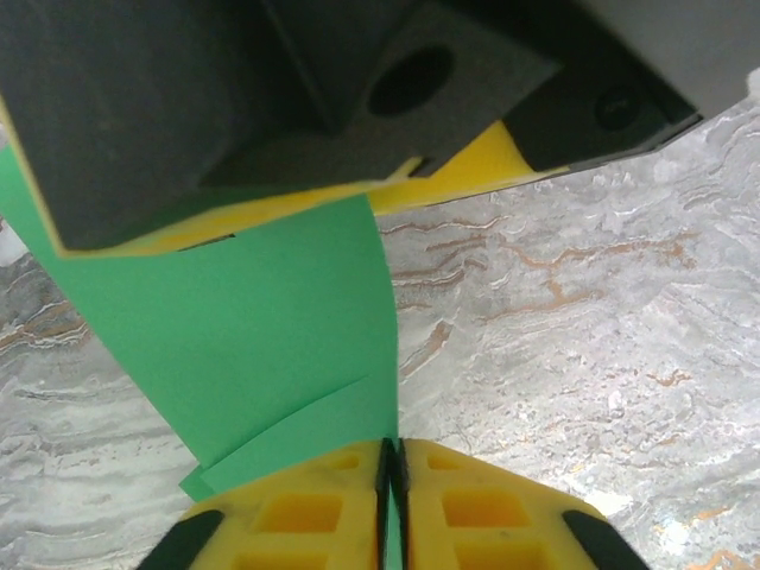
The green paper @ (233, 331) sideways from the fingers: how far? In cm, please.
Left 4.9 centimeters

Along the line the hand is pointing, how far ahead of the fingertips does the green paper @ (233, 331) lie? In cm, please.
5.4 centimeters

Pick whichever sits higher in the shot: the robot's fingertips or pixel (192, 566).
The robot's fingertips

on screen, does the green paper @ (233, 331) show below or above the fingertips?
Above

